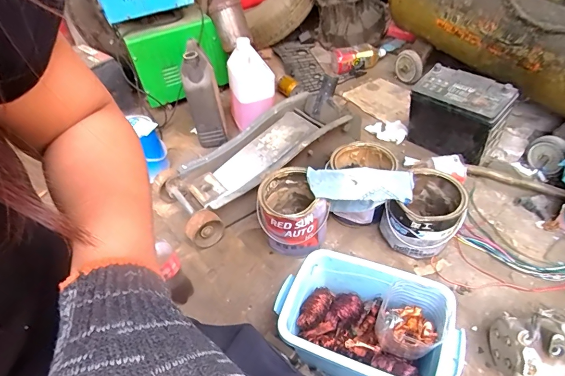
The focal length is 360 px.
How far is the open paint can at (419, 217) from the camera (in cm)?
80.2
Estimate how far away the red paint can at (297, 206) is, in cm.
85.1
